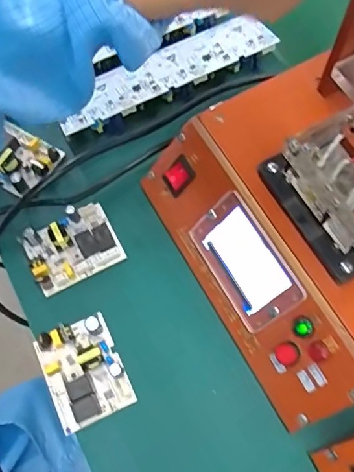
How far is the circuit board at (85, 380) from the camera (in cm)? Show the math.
Endpoints: (60, 324), (99, 420)
Real span ≈ 8.4 cm
Apparent span = √((99 − 60)² + (420 − 324)²) = 104 px
Focal length ≈ 450 px
Depth = focal length × real span / apparent span = 450 × 8.4 / 104 = 36.3 cm
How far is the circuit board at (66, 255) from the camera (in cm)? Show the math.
Endpoints: (29, 269), (112, 227)
Real span ≈ 8.4 cm
Apparent span = √((112 − 29)² + (269 − 227)²) = 93 px
Depth = focal length × real span / apparent span = 450 × 8.4 / 93 = 40.6 cm
